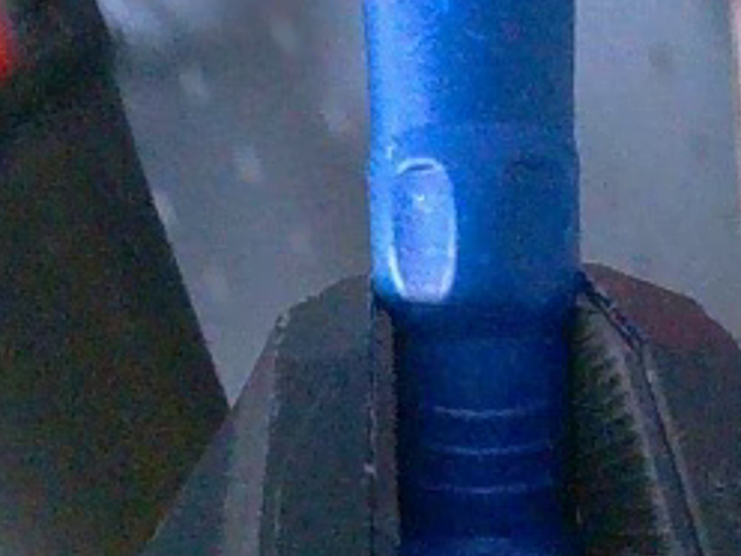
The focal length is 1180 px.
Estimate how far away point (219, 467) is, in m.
0.074
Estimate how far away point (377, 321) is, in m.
0.090
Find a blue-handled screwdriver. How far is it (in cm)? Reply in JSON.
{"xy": [461, 88], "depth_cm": 9.0}
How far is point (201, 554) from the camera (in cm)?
6.7
